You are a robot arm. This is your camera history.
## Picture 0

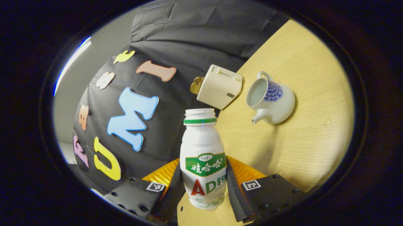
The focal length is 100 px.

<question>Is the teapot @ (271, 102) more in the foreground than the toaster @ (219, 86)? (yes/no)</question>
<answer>Yes</answer>
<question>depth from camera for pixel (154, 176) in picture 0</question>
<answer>8.0 centimetres or so.</answer>
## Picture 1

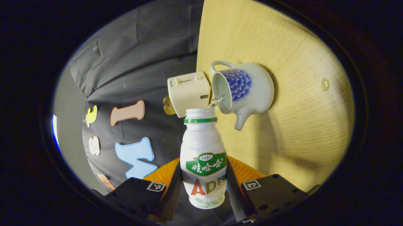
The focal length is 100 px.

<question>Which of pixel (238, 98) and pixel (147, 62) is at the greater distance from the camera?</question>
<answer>Pixel (147, 62), by depth.</answer>
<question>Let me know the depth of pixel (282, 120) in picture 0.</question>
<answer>Roughly 11.2 centimetres from the viewpoint.</answer>
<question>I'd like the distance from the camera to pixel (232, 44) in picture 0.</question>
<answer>The camera is 42.3 centimetres from pixel (232, 44) in picture 0.</answer>
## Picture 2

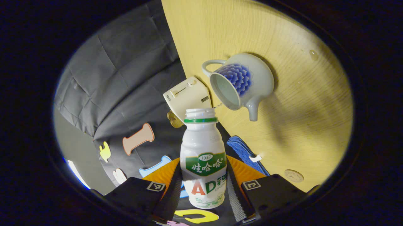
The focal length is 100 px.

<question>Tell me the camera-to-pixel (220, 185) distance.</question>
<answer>Its depth is about 10.0 centimetres.</answer>
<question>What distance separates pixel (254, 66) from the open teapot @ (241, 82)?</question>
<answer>That's roughly 2.9 centimetres.</answer>
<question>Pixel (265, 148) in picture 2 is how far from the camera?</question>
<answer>Maybe 23.7 centimetres.</answer>
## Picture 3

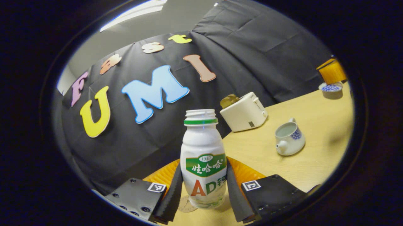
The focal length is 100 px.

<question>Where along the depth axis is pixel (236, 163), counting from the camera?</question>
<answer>Estimated at 10.9 centimetres.</answer>
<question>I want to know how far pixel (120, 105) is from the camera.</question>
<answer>38.5 centimetres from the camera.</answer>
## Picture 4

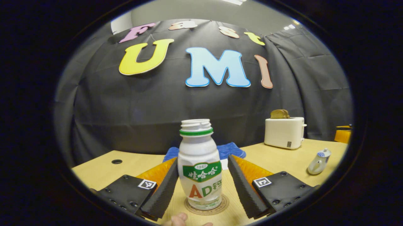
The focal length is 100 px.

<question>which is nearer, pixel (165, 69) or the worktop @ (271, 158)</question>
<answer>That would be the worktop @ (271, 158).</answer>
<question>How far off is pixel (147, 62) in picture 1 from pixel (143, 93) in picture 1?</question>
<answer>26.4 centimetres</answer>
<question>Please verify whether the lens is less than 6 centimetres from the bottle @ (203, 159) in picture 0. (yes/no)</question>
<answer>No</answer>
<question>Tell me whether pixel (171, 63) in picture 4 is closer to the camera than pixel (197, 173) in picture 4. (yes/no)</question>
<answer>No</answer>
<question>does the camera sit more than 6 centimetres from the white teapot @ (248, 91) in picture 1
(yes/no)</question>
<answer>Yes</answer>
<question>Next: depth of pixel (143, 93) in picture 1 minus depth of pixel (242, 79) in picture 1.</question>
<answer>Estimated 50.2 centimetres.</answer>
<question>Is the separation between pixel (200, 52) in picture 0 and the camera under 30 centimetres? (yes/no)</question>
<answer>No</answer>
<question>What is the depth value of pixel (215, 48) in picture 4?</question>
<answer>It's about 51.0 centimetres away.</answer>
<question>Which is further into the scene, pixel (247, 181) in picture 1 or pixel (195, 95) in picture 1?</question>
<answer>That's pixel (195, 95) in picture 1.</answer>
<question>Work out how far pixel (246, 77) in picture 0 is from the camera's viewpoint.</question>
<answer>Close to 34.7 centimetres.</answer>
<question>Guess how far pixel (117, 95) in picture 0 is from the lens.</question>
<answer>Estimated at 50.3 centimetres.</answer>
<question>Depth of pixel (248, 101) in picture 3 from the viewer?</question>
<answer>32.1 centimetres, roughly.</answer>
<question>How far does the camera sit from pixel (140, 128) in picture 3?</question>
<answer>Close to 41.3 centimetres.</answer>
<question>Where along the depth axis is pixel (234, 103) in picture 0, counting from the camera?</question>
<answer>That's 40.6 centimetres.</answer>
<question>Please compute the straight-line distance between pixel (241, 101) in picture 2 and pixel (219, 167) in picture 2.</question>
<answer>They're about 8.9 centimetres apart.</answer>
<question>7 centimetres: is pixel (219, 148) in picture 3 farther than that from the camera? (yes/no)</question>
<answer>Yes</answer>
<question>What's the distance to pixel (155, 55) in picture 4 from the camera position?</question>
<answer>Pixel (155, 55) in picture 4 sits about 44.2 centimetres away.</answer>
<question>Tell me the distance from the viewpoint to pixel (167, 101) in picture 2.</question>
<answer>I'd say 34.5 centimetres.</answer>
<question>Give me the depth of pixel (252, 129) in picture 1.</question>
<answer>Roughly 17.2 centimetres.</answer>
